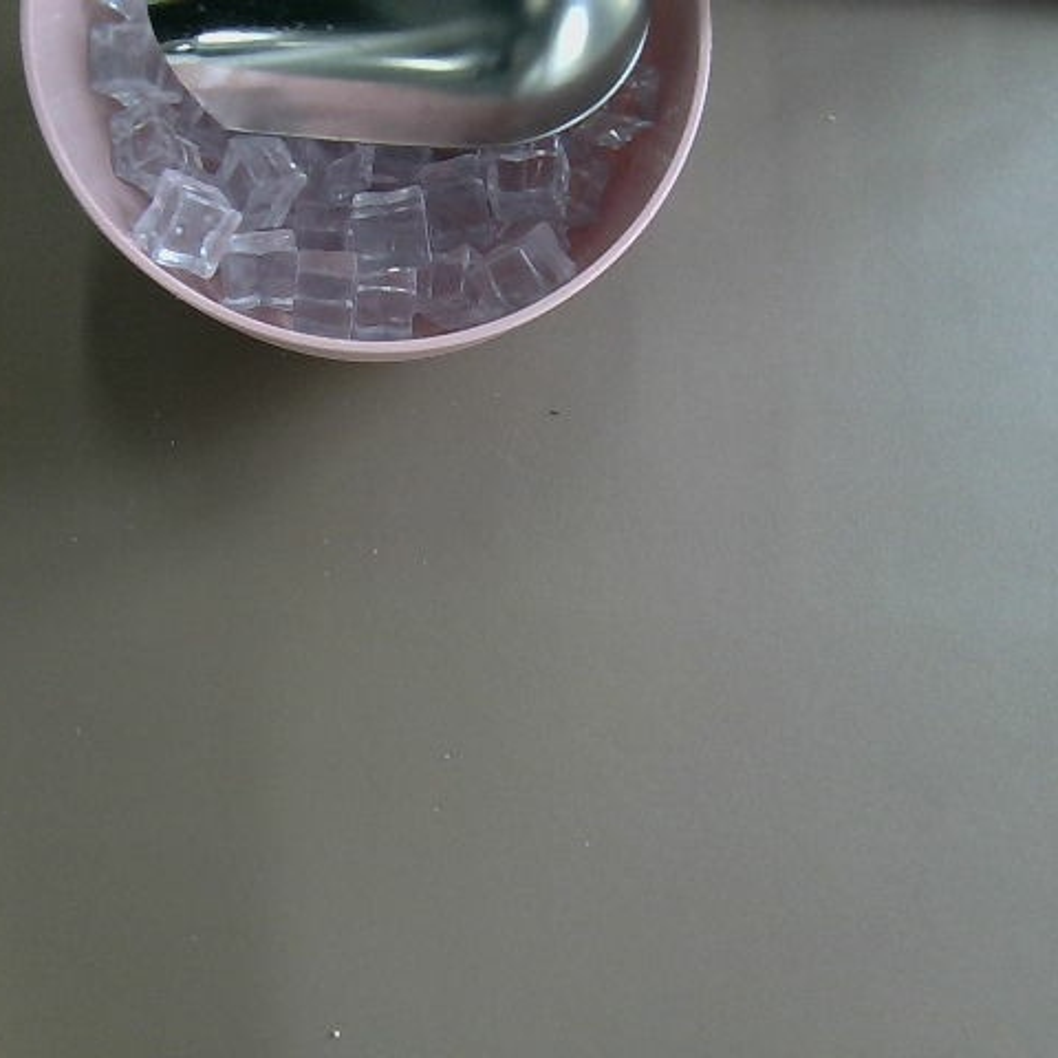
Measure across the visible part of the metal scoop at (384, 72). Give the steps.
True size ≈ 13.5 cm
Endpoints: (175, 72), (627, 72)
Size in pixels = 627 − 175 = 452 px
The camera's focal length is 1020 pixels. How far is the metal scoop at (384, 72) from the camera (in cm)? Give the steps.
Distance from the camera = focal length × true size ÷ size in pixels = 1020 × 13.5 ÷ 452 = 30.5 cm
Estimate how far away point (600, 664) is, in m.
0.372
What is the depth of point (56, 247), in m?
0.376
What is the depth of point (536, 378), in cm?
38.2
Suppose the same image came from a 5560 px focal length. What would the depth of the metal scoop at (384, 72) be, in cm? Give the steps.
Distance from the camera = focal length × true size ÷ size in pixels = 5560 × 13.5 ÷ 452 = 166.1 cm
